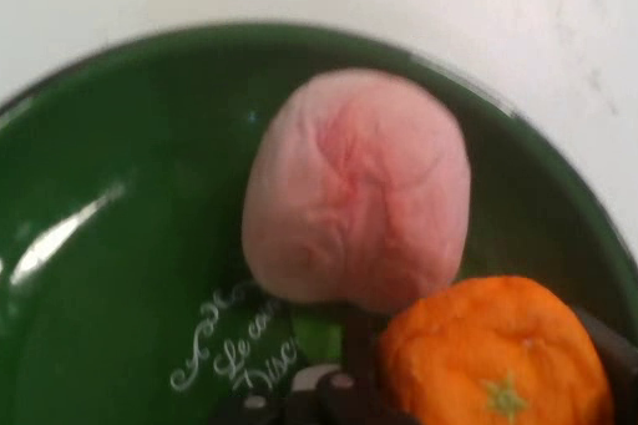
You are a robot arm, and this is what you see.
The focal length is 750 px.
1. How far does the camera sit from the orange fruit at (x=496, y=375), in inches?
5.8 inches
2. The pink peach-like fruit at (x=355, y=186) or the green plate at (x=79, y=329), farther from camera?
the green plate
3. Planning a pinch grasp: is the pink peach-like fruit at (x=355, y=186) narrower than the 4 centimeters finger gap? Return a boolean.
false
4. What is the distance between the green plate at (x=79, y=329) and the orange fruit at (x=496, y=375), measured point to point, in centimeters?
13.5 centimeters
